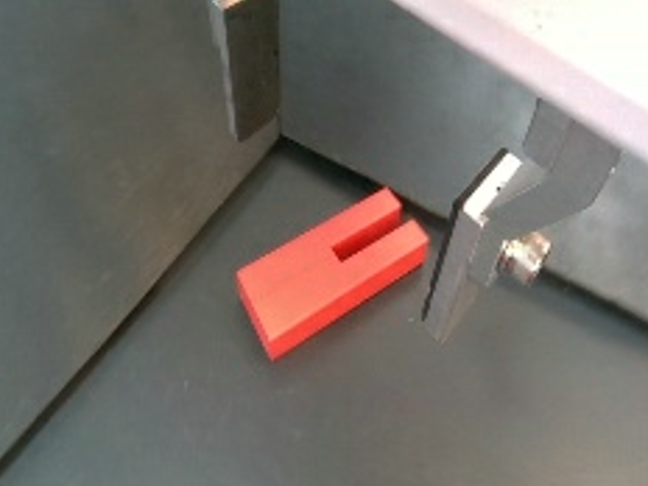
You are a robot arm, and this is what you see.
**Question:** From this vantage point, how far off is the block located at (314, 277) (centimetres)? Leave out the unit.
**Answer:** 23.1

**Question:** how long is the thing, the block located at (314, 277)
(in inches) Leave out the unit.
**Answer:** 4.0

